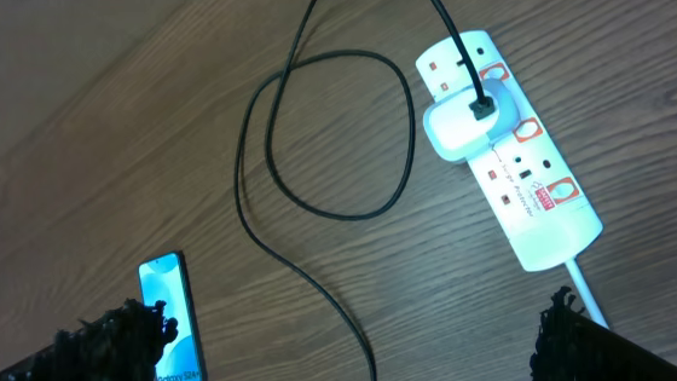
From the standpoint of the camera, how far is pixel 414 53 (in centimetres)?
37.5

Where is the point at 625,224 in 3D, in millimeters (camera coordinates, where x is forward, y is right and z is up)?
(292, 221, -26)

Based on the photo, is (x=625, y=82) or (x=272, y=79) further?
(x=272, y=79)

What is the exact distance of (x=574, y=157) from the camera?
30.9 cm

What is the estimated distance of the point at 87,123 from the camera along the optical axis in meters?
0.595

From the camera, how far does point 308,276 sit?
15.92 inches

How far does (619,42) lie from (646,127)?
7.1 centimetres

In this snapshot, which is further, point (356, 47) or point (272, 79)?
point (272, 79)

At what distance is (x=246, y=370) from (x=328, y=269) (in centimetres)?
15.6

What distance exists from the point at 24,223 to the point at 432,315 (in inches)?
26.28

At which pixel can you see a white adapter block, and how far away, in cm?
(453, 133), 30.0 cm

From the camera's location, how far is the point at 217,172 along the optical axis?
47.8 cm

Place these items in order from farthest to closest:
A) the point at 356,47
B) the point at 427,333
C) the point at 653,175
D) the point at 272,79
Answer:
the point at 272,79 → the point at 356,47 → the point at 427,333 → the point at 653,175

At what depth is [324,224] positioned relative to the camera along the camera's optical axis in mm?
409

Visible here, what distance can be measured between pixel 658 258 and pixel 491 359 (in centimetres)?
15.1

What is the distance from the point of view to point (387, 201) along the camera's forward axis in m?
0.379

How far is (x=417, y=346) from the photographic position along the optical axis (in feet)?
1.179

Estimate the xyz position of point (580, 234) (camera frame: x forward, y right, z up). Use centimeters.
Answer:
(28.5, 18.1, -3.2)
